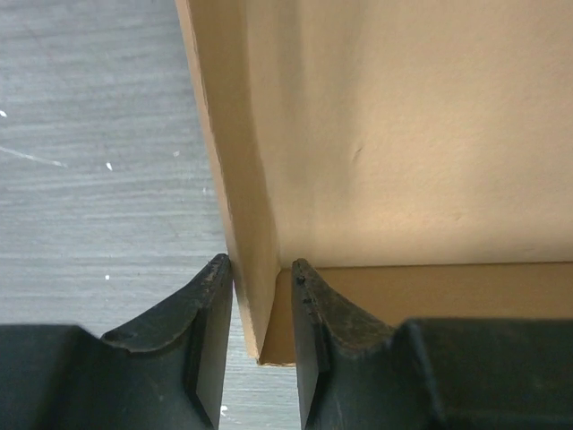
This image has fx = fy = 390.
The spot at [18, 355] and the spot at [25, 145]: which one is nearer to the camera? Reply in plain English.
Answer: Checking the spot at [18, 355] against the spot at [25, 145], the one with less depth is the spot at [18, 355].
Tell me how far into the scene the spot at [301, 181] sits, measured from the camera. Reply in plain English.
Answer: From where the picture was taken, the spot at [301, 181] is about 184 mm away.
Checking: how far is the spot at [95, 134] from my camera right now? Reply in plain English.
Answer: The spot at [95, 134] appears at a camera distance of 181 mm.
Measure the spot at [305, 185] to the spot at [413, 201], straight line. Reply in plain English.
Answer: From the spot at [305, 185] to the spot at [413, 201] it is 51 mm.
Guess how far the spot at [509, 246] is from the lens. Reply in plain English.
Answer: The depth of the spot at [509, 246] is 192 mm.
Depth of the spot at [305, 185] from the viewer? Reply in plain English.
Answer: Along the camera's viewing axis, the spot at [305, 185] is 184 mm out.
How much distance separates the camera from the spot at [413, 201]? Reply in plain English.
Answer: In camera coordinates, the spot at [413, 201] has a depth of 184 mm.
